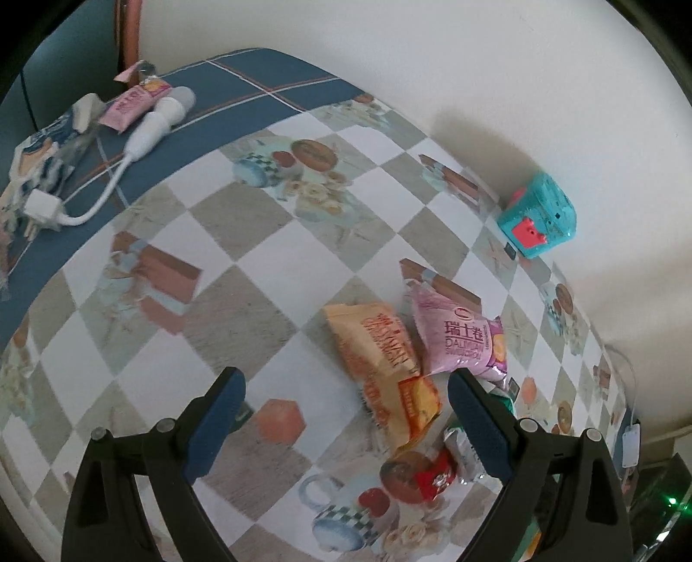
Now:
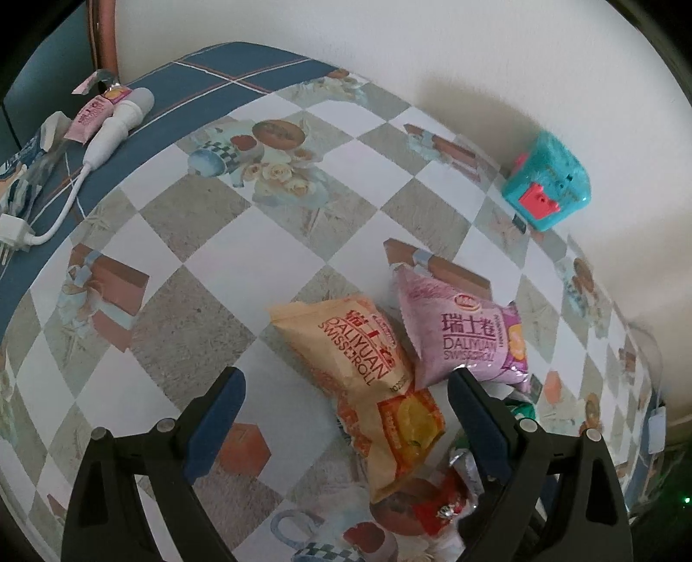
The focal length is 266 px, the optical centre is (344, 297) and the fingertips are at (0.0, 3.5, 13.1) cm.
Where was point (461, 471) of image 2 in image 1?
[452, 448]
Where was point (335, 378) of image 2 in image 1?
[368, 362]
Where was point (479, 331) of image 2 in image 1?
[471, 336]
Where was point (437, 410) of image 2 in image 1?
[437, 393]
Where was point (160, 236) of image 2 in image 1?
[212, 236]
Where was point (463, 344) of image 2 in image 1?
[459, 344]
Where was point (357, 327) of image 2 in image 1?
[386, 326]
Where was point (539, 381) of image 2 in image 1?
[517, 384]
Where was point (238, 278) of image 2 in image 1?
[284, 280]
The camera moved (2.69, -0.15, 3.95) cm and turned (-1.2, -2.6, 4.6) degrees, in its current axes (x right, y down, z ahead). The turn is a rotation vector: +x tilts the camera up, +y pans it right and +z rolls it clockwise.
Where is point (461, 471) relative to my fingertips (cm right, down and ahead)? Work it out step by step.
In image 1: (452, 448)
Lens distortion: too large to triangulate
Depth by eye ≈ 11.5 cm
Right of the camera ≈ 6.5 cm
Down from the camera ≈ 9.8 cm
From the fingertips = (right, down, depth) - fingertips = (6.5, 9.8, 11.5) - (0.0, 3.5, 13.1) = (6.5, 6.3, -1.6) cm
Is that point where the fingertips would close? no
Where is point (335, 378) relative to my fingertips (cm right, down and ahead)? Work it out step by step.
In image 1: (368, 362)
Lens distortion: small
Corrected for the turn = (368, 362) rotated by (1.2, 2.6, -4.6) degrees = (385, 354)
Parallax in x = 385 - 335 = 50 px
Pixels from centre = 385 - 344 = 41 px
Depth = (focal length * move right - pixels from centre * move ahead) / parallax = (266 * 2.69 - 41 * 3.95) / 50 = (715.54 - 161.95) / 50 = 553.59 / 50 = 11.1 cm
Right of the camera = (x - centre x) * depth / focal length = (335 - 344) * 11.1 / 266 = -0.4 cm
Down from the camera = (y - centre y) * depth / focal length = (378 - 297) * 11.1 / 266 = 3.4 cm
From the fingertips = (right, down, depth) - fingertips = (-0.4, 3.4, 11.1) - (0.0, 3.5, 13.1) = (-0.4, -0.1, -2.0) cm
Is that point where the fingertips would close? yes
